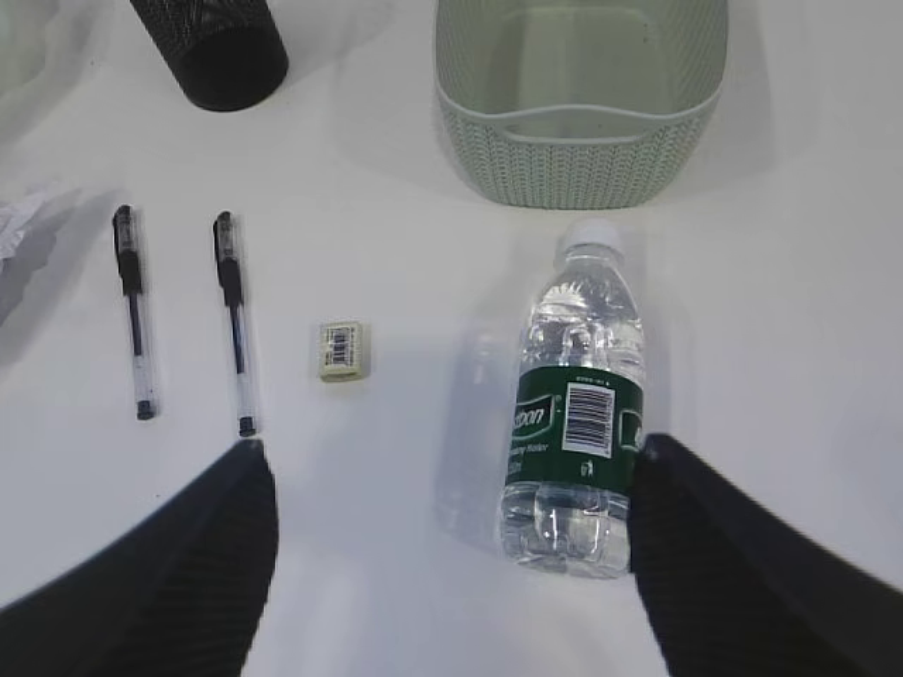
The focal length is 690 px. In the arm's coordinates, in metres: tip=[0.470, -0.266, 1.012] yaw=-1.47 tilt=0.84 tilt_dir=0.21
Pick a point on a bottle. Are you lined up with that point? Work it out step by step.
Bottle: at (577, 409)
Going straight down, the gripper lands at: (497, 555)
Error right in the picture ≈ 0.040 m
Error up in the picture ≈ 0.056 m
Picture right, in the arm's axes = (cos(yaw), sin(yaw)) = (cos(-1.47), sin(-1.47)) = (0.101, -0.995)
Picture up, in the arm's axes = (-sin(yaw), cos(yaw)) = (0.995, 0.101)
Move = error right * picture right + error up * picture up = 0.040 * (0.101, -0.995) + 0.056 * (0.995, 0.101) = (0.060, -0.034) m
Target = tip + move = (0.470, -0.266) + (0.060, -0.034) = (0.530, -0.300) m
Distance to move = sqrt(0.060^2 + (-0.034)^2) = 0.069 m
Lined up (within 0.02 m)? 0.069 >= 0.02, so no
